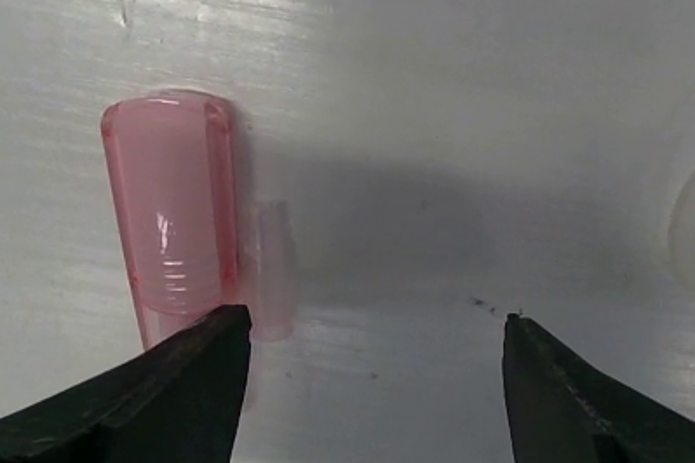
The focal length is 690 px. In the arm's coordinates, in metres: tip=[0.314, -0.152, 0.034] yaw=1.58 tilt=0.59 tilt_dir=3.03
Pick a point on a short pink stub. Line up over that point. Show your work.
Short pink stub: at (175, 227)
Where the gripper would land: (368, 292)
Error right in the image ≈ -0.043 m
Error up in the image ≈ 0.019 m
Image right, in the arm's axes = (cos(yaw), sin(yaw)) = (cos(1.58), sin(1.58)) = (-0.009, 1.000)
Image up, in the arm's axes = (-sin(yaw), cos(yaw)) = (-1.000, -0.009)
Move = error right · image right + error up · image up = -0.043 · (-0.009, 1.000) + 0.019 · (-1.000, -0.009) = (-0.019, -0.043) m
Goal = tip + move = (0.314, -0.152) + (-0.019, -0.043) = (0.295, -0.195) m
Distance to move = √((-0.019)² + (-0.043)²) = 0.047 m
Lined up before moving (within 0.02 m)? 0.047 ≥ 0.02, so no
